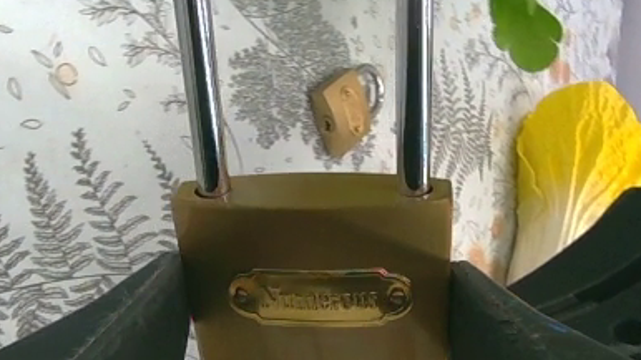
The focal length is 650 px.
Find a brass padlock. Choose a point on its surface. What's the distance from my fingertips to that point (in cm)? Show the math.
Where the fingertips would meet: at (318, 272), depth: about 14.9 cm
Brass padlock: at (316, 271), depth: about 13.2 cm
Ahead = object depth - fingertip depth = 13.2 - 14.9 = -1.7 cm
Right of the fingertips: about 0.0 cm
Down from the fingertips: about -0.2 cm
Total distance = sqrt(ahead^2 + right^2 + down^2) = sqrt((-1.7)^2 + 0.0^2 + (-0.2)^2) = 1.7 cm
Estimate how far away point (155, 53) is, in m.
0.249
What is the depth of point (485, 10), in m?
0.503
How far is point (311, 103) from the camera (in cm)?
32.8
